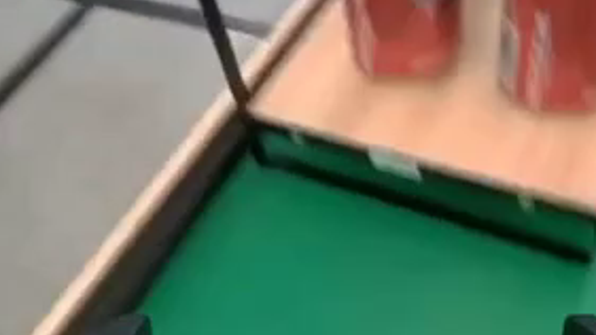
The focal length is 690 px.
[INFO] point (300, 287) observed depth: 38 cm
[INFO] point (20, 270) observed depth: 154 cm
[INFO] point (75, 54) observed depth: 202 cm
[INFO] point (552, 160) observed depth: 34 cm
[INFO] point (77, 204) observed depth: 164 cm
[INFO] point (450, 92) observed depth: 38 cm
